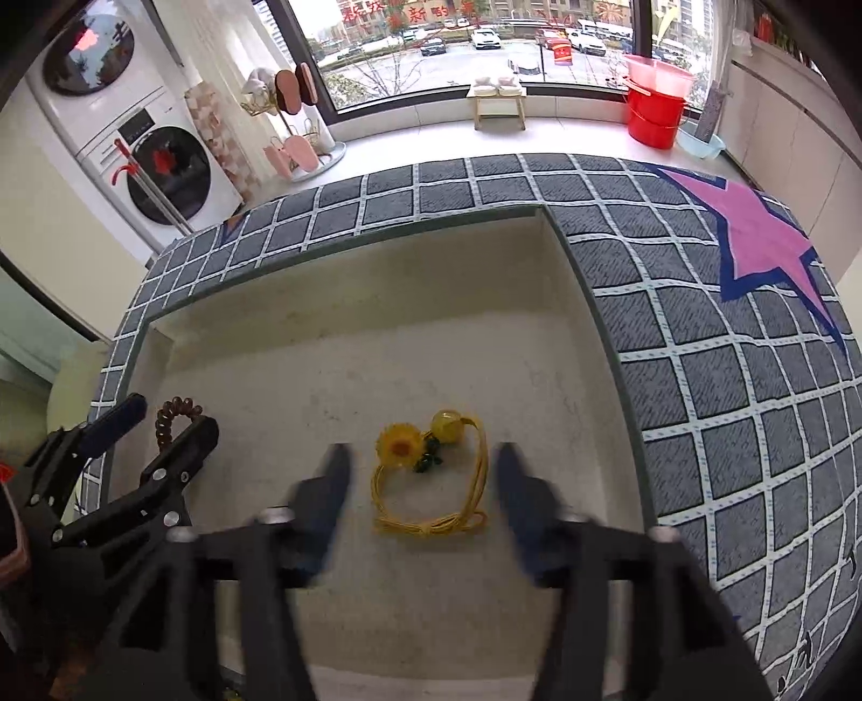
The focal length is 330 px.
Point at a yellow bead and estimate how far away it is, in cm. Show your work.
Location: (447, 427)
Edges: (430, 426), (463, 426)
Span in the image = 463 - 430 = 33 px
Actual span: about 1.3 cm
Distance = focal length * actual span / span in the image = 330 * 1.3 / 33 = 13.0 cm
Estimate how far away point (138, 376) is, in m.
0.181
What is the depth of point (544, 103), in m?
1.197
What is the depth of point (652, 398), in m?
0.125
